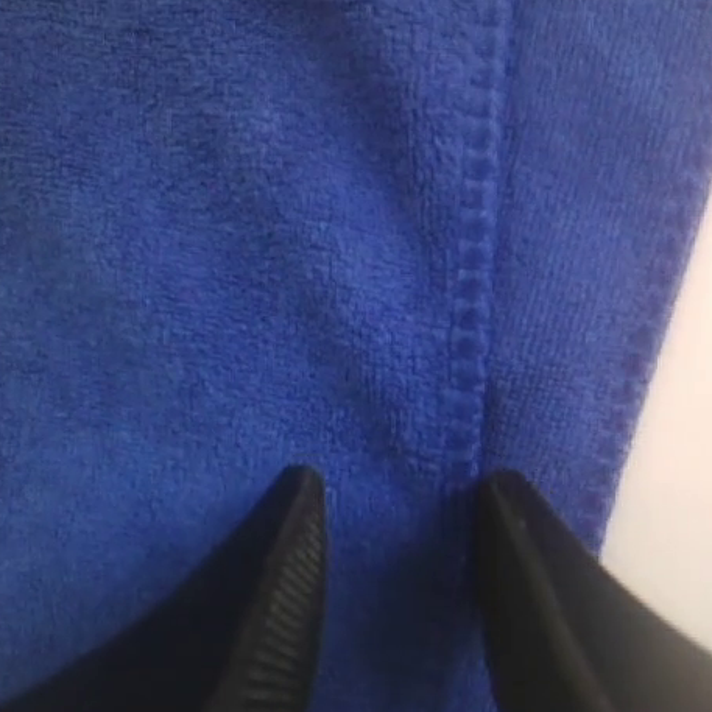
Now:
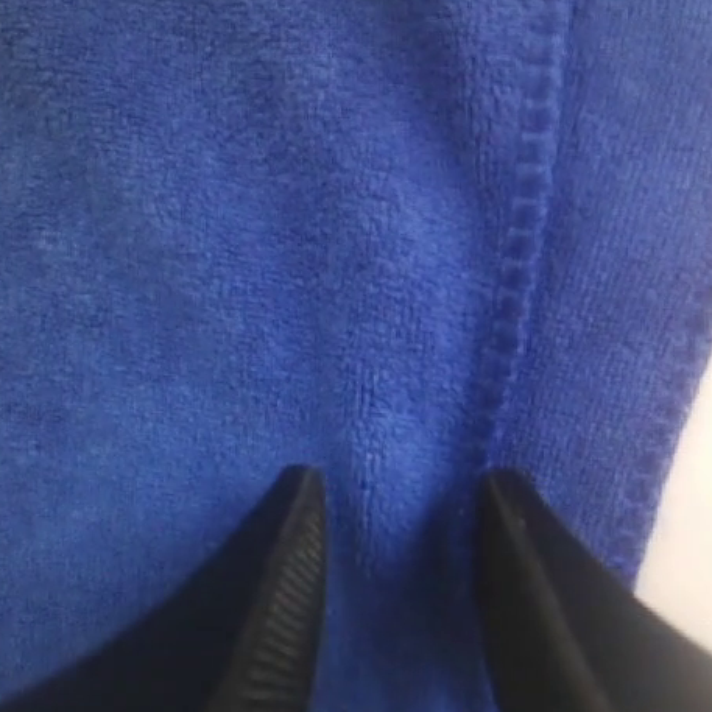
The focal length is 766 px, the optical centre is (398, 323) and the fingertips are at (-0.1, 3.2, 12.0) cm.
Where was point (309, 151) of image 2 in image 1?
[253, 202]
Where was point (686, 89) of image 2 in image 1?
[613, 143]
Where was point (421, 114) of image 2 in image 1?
[363, 164]
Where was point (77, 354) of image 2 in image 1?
[15, 400]
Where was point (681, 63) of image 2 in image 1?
[608, 118]
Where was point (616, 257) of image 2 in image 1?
[553, 300]
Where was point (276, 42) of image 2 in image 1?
[219, 97]
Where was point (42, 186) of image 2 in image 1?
out of view
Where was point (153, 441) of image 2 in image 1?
[91, 487]
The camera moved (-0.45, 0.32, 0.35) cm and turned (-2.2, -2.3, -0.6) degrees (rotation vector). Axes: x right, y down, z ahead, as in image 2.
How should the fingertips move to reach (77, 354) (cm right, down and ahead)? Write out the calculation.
In image 1: (15, 400)
Lens distortion: small, but the parallax is too slight for a reliable depth
Estimated depth ≈ 12.3 cm
Right of the camera = (x − centre x) × depth ÷ focal length = (77 − 398) × 12.3 ÷ 766 = -5.2 cm
Down from the camera = (y − centre y) × depth ÷ focal length = (354 − 323) × 12.3 ÷ 766 = 0.5 cm
From the fingertips = (right, down, depth) − fingertips = (-5.2, 0.5, 12.3) − (-0.1, 3.2, 12.0) = (-5.1, -2.7, 0.3) cm
Between the fingers? no
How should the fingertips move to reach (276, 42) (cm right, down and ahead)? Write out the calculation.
In image 1: (219, 97)
Lens distortion: small
Without the rotation = (219, 97) rotated by (2.2, 2.3, 0.6) degrees = (252, 65)
Shift in x = 252 − 276 = -24 px
Pixels from centre = 252 − 398 = -146 px
Depth = (focal length × move right − pixels from centre × move ahead) ÷ shift = (766 × (-0.45) − (-146) × 0.35) ÷ (-24) = (-344.7 − (-51.1)) ÷ (-24) = -293.6 ÷ (-24) = 12.2 cm
Right of the camera = (x − centre x) × depth ÷ focal length = (276 − 398) × 12.2 ÷ 766 = -1.9 cm
Down from the camera = (y − centre y) × depth ÷ focal length = (42 − 323) × 12.2 ÷ 766 = -4.5 cm
From the fingertips = (right, down, depth) − fingertips = (-1.9, -4.5, 12.2) − (-0.1, 3.2, 12.0) = (-1.8, -7.7, 0.2) cm
Between the fingers? no
